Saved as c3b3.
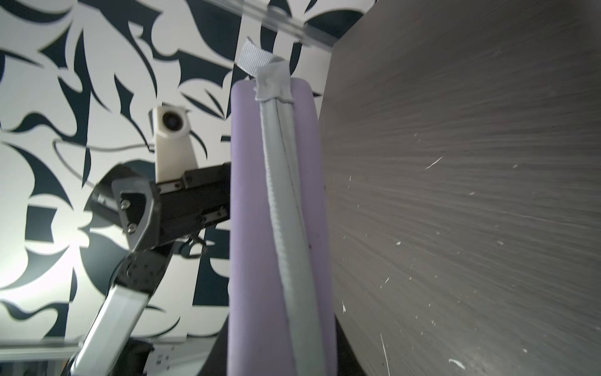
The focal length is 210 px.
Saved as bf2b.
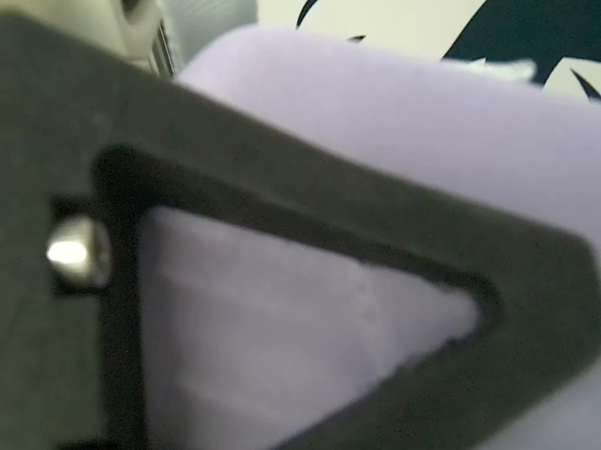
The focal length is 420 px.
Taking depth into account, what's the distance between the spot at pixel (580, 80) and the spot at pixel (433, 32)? approx. 14.1 centimeters
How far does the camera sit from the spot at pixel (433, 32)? approx. 48.6 centimeters
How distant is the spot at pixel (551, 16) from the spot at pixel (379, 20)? approx. 15.8 centimeters
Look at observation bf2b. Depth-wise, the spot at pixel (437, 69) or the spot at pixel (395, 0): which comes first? the spot at pixel (437, 69)
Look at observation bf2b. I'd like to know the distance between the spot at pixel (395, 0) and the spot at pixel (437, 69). approx. 45.9 centimeters
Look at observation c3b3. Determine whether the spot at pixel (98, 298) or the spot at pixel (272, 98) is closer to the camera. the spot at pixel (272, 98)
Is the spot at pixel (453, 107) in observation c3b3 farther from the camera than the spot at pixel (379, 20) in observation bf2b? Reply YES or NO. NO
